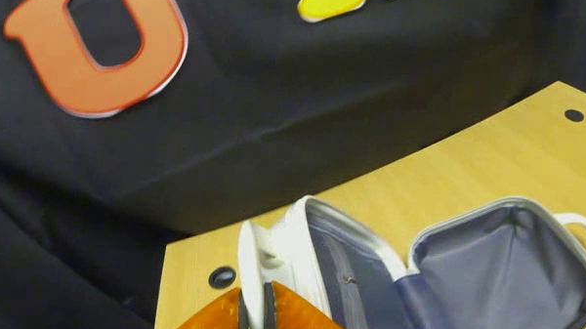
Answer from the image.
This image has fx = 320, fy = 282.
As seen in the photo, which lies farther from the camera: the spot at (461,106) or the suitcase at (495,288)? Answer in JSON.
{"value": "spot at (461,106)"}
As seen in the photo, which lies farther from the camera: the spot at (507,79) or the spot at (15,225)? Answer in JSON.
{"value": "spot at (507,79)"}
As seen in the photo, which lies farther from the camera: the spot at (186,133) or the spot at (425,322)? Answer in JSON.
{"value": "spot at (186,133)"}
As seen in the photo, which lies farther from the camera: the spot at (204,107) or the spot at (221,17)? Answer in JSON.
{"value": "spot at (204,107)"}
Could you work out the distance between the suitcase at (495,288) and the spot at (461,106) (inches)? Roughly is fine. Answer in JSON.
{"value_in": 15}
